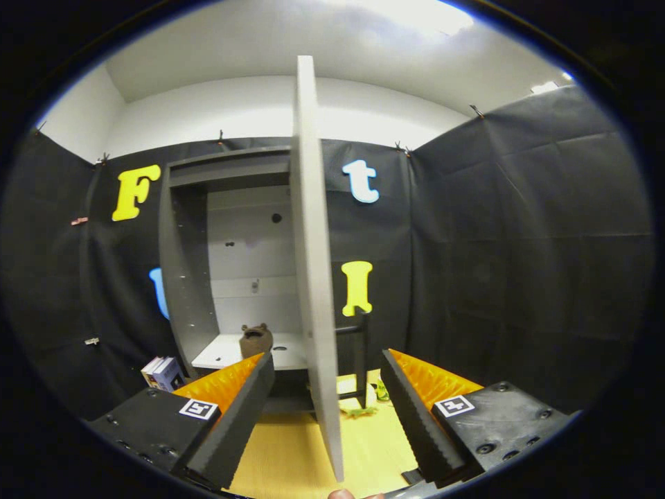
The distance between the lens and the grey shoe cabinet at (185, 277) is 54 centimetres.
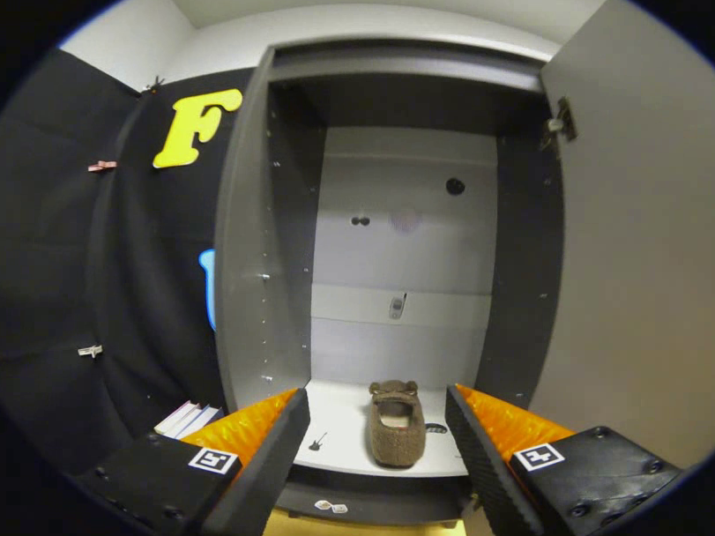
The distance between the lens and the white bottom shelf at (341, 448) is 31 centimetres.
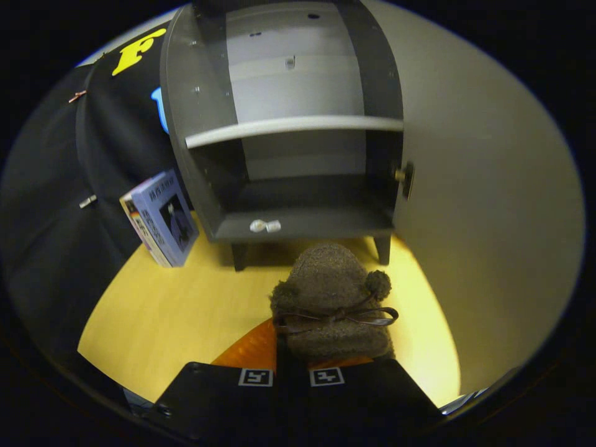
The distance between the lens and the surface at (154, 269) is 43 centimetres.
